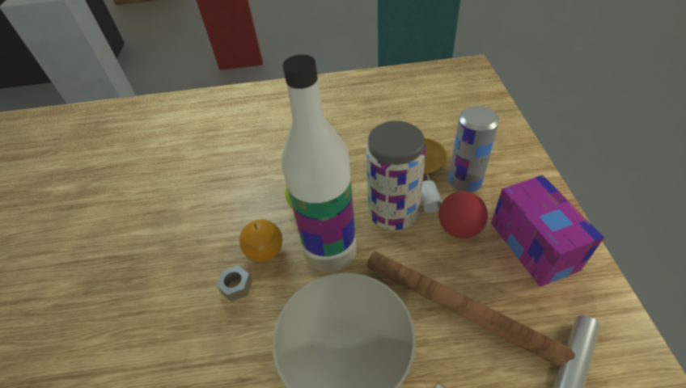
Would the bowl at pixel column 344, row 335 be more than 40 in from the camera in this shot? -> no
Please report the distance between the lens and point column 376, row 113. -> ~31.4 in
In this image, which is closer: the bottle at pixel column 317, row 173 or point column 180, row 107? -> the bottle at pixel column 317, row 173
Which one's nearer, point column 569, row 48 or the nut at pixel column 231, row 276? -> the nut at pixel column 231, row 276
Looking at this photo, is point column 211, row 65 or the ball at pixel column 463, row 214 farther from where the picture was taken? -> point column 211, row 65
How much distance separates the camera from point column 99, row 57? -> ~61.8 in
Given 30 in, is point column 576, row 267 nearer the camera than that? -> yes
